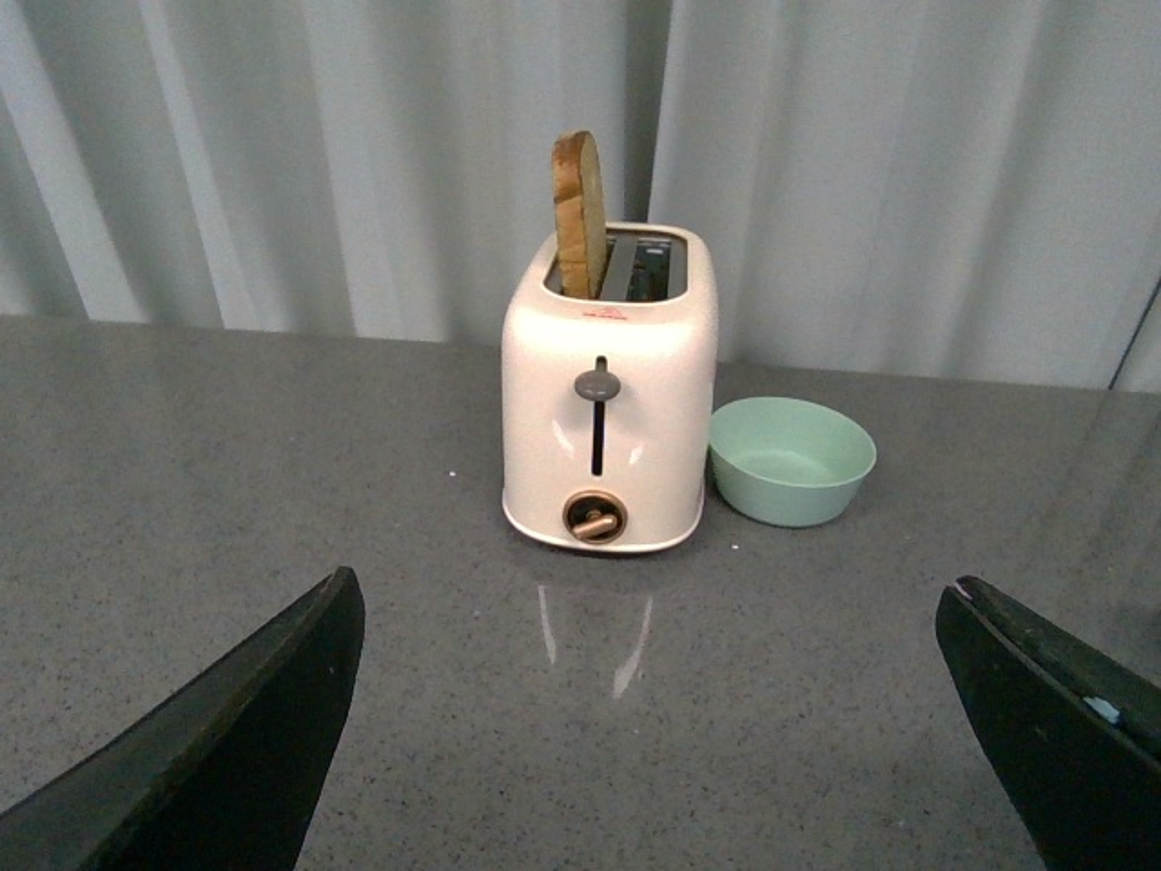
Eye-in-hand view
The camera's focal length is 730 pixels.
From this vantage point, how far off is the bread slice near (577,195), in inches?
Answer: roughly 16.2 in
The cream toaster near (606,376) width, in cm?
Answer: roughly 11.8 cm
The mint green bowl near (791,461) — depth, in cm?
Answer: roughly 56.6 cm
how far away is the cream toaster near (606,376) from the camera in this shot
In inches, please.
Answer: roughly 14.7 in
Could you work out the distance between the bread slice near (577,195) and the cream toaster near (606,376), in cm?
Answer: roughly 11.3 cm
